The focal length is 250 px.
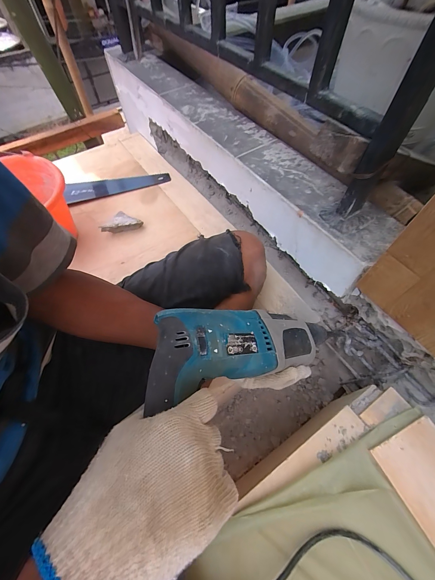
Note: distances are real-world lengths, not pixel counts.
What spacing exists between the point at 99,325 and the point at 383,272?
38.4 cm

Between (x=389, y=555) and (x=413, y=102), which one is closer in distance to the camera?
(x=413, y=102)

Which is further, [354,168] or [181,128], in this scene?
[181,128]

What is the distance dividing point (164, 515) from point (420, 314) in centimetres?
33.7

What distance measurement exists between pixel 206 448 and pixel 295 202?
38.3cm

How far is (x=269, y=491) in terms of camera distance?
14.64 inches

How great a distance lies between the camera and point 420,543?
337mm

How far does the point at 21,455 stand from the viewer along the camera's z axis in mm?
273

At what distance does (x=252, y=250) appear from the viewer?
452mm

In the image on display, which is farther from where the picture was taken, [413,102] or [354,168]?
[354,168]

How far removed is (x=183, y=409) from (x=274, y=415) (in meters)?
0.502

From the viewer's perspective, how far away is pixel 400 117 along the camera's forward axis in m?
0.272

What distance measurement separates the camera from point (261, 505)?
1.174 ft

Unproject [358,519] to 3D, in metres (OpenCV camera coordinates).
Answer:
(0.197, 0.321, 0.349)

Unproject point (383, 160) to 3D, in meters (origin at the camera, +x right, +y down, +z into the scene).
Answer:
(0.212, -0.165, 0.319)

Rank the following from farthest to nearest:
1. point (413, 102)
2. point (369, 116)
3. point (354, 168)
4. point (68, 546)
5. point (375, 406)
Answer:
1. point (375, 406)
2. point (354, 168)
3. point (369, 116)
4. point (413, 102)
5. point (68, 546)

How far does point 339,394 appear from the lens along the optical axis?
63.5cm

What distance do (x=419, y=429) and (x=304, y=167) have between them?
486 millimetres

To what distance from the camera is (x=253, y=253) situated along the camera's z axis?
45.2 centimetres

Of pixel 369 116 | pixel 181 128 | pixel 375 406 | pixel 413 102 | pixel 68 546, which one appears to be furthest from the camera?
pixel 181 128

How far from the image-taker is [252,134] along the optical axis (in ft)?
1.743

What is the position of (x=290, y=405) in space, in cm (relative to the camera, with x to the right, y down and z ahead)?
(18.8, 29.8, 64.3)

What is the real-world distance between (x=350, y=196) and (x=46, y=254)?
0.409 meters
